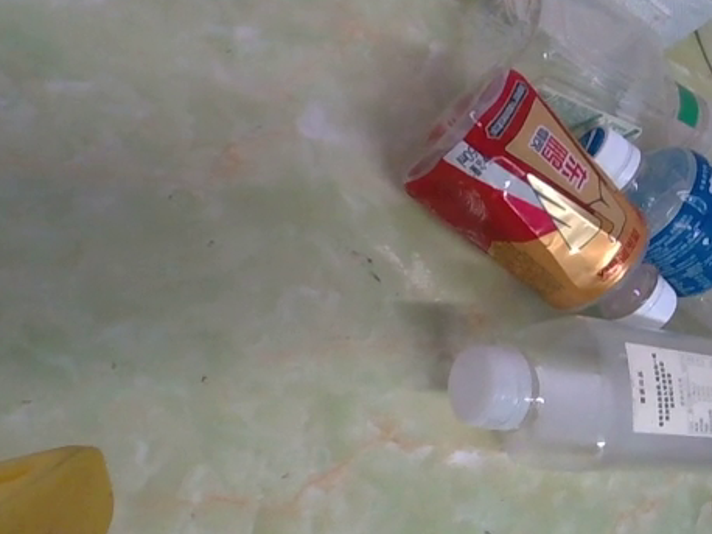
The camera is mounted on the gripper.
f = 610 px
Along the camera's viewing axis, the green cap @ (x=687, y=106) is 31.2 cm out.
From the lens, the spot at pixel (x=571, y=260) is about 23.8 cm away.
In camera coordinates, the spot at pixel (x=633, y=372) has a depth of 22.0 cm.
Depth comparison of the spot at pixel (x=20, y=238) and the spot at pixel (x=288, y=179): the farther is the spot at pixel (x=288, y=179).
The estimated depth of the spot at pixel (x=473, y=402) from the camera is 21.6 cm.
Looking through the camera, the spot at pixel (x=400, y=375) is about 24.3 cm away.
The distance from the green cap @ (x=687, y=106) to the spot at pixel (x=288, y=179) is 22.3 cm.
